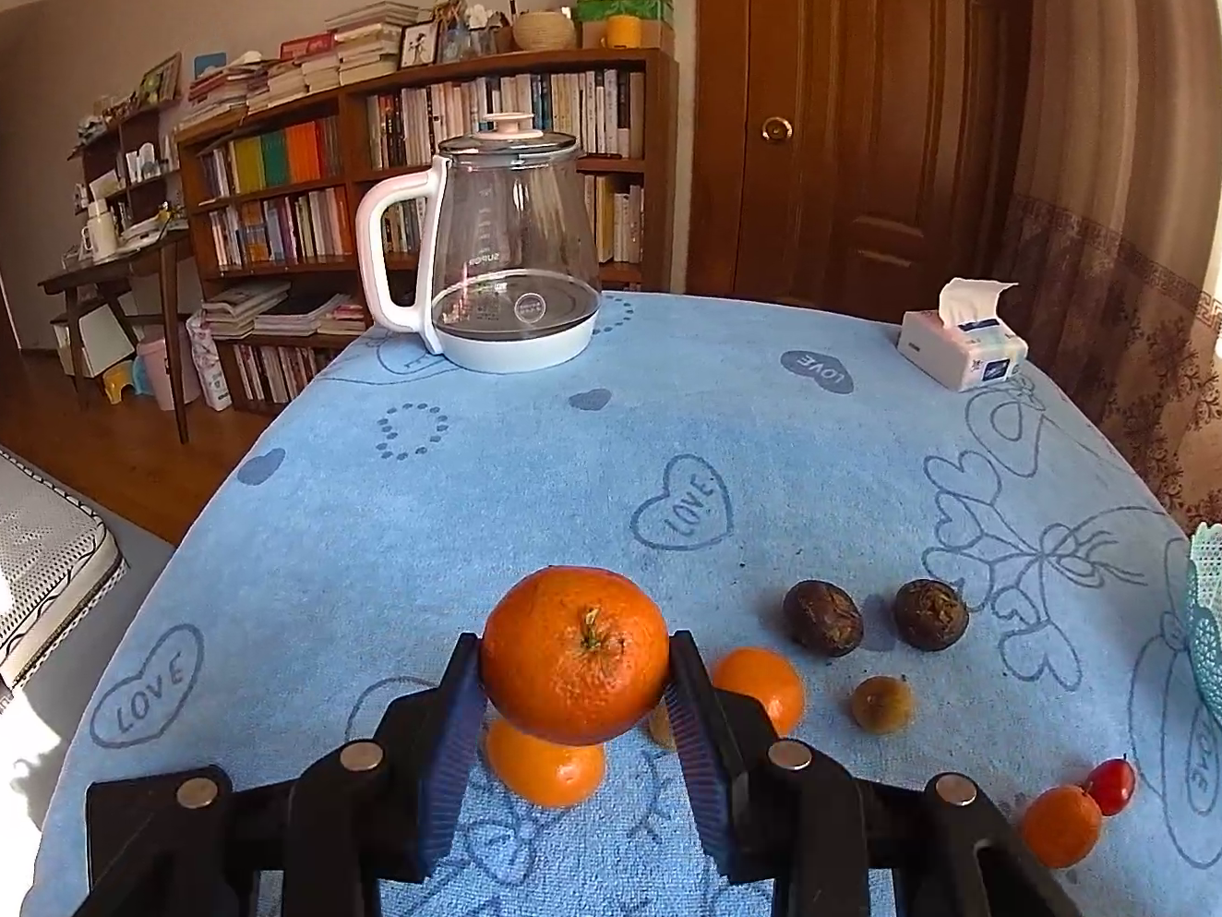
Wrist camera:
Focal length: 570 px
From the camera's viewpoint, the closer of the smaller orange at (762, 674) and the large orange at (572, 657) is the large orange.
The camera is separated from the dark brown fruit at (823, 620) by 22.7 centimetres.
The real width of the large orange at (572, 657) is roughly 3.6 centimetres.
